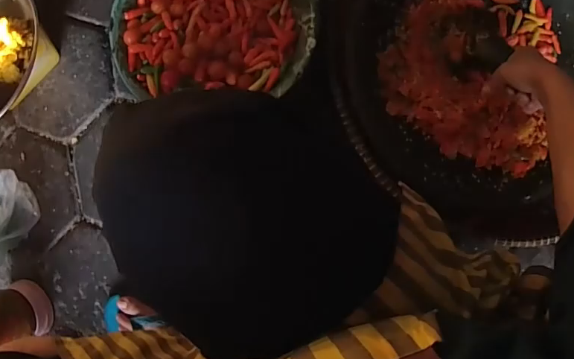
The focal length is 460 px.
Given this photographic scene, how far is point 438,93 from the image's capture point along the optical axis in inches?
24.01

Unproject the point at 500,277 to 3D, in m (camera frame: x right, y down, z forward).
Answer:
(0.193, 0.094, 0.381)

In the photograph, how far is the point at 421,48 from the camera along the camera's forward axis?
61.0 cm

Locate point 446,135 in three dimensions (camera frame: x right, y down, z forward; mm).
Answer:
(221, -60, 606)

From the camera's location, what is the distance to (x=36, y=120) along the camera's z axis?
2.255 feet

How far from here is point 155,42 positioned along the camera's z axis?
0.60 metres

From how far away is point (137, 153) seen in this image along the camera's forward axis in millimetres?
309

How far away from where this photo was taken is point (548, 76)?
0.44 meters

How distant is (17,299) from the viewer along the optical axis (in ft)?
2.07

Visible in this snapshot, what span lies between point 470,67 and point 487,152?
0.13 meters

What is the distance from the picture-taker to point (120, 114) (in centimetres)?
32.0

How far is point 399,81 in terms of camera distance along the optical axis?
60.2 centimetres

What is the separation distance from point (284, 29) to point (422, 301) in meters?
0.46

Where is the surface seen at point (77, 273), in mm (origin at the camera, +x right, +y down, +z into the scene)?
(-345, 157, 687)
